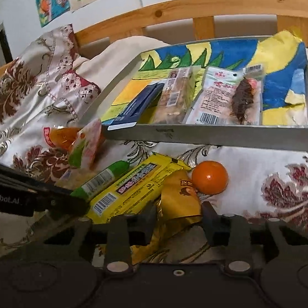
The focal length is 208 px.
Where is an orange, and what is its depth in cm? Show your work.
Pixel: (210, 177)
Edges: (191, 172), (228, 183)
Span in the image = √((228 - 191)² + (183 - 172)²) = 39 px
Actual span ≈ 3.4 cm
Distance from the camera = focal length · actual span / span in the image = 208 · 3.4 / 39 = 18.1 cm
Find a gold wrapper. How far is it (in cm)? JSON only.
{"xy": [179, 201], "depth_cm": 15.5}
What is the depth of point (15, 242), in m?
0.162
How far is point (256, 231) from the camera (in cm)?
8.2
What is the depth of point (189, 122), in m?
0.239
